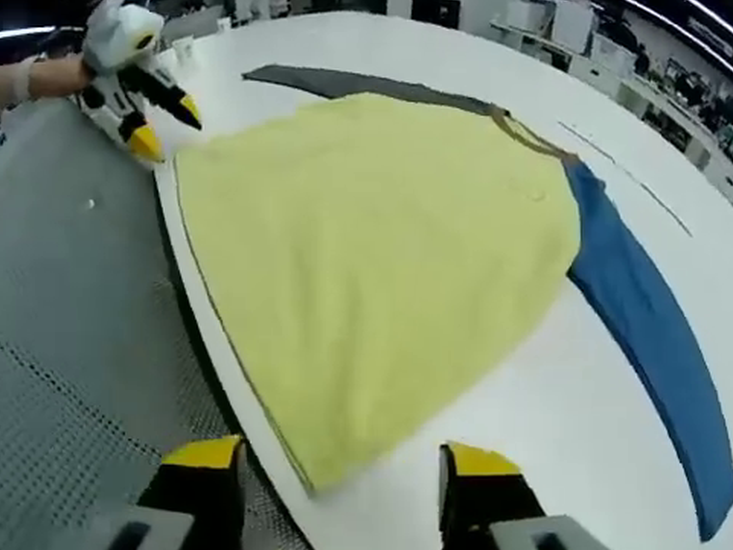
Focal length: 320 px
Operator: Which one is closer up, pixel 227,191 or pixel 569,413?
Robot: pixel 569,413
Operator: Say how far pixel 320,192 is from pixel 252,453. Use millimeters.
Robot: 201 millimetres
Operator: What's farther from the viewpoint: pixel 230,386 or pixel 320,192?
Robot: pixel 320,192
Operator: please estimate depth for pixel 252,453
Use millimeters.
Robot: 144 millimetres
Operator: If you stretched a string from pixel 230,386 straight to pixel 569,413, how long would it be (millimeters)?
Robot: 199 millimetres
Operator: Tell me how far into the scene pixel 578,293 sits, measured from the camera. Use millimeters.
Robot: 200 millimetres
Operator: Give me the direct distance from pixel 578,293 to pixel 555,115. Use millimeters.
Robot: 409 millimetres
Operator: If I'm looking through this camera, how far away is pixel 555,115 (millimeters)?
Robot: 435 millimetres
